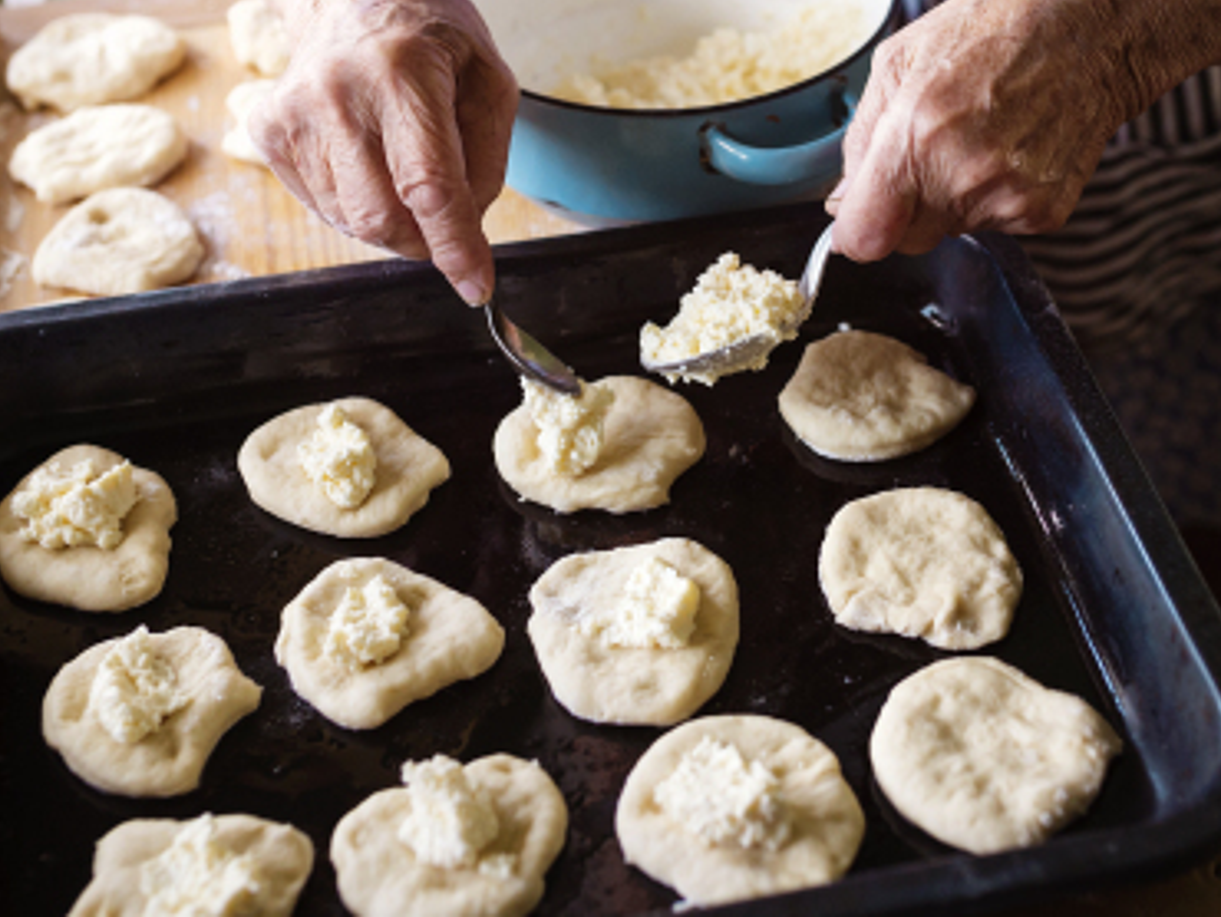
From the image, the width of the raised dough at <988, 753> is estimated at 0.08 m.
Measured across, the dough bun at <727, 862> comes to 0.08 m.
